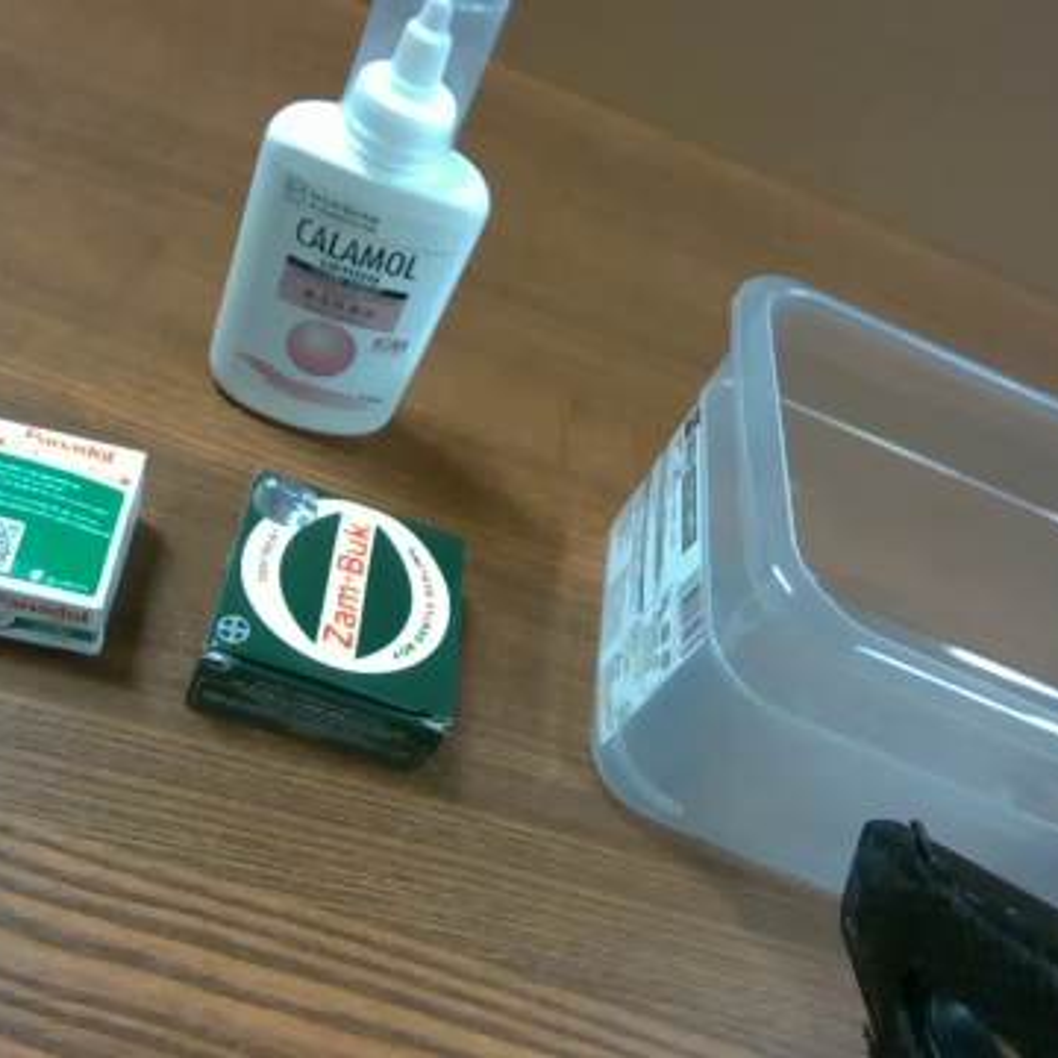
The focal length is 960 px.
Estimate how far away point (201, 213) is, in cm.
36.7
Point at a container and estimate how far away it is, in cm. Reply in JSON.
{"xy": [968, 621], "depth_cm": 33.4}
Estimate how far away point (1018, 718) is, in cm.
18.6
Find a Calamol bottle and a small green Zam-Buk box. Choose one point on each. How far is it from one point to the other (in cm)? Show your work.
Calamol bottle: pixel (368, 201), depth ≈ 24.3 cm
Small green Zam-Buk box: pixel (336, 636), depth ≈ 23.2 cm
Difference across the image ≈ 11.0 cm
Depth difference = 24.3 - 23.2 = 1.1 cm
Distance = √(difference across the image² + depth difference²) = √(11.0² + 1.1²) = 11.1 cm
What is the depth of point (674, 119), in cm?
56.4
